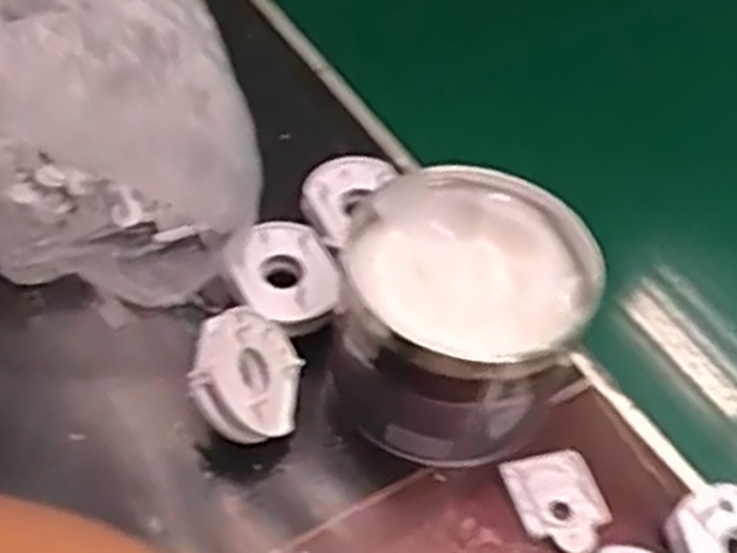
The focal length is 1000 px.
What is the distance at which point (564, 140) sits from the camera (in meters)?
1.553

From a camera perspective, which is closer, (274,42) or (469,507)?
(469,507)

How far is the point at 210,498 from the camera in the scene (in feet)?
1.742

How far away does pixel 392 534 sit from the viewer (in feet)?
1.704

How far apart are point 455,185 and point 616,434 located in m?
0.167

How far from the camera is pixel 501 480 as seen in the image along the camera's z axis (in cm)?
54.8

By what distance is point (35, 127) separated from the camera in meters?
0.564

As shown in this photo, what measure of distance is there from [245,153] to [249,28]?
24.3 cm

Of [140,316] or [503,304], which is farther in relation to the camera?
[140,316]

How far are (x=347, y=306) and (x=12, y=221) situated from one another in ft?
0.711

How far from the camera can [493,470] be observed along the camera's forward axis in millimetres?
551

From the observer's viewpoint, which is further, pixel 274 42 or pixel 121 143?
pixel 274 42

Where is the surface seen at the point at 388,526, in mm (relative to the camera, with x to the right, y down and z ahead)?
(10, 132, 523)

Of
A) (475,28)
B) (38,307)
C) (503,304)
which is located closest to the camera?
(503,304)

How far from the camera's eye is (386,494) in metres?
0.534

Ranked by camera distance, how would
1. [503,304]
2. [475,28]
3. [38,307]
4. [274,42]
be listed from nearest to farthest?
[503,304]
[38,307]
[274,42]
[475,28]

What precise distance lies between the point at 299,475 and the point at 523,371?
0.486ft

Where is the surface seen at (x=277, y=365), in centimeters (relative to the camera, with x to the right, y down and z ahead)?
(-5.1, 5.0, 55.4)

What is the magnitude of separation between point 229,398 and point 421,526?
0.122 metres

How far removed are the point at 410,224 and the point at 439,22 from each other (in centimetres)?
97.5

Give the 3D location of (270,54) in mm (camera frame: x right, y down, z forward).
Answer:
(-77, -172, 783)

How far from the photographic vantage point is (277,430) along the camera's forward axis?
530 mm

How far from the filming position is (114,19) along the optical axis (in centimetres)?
61.4
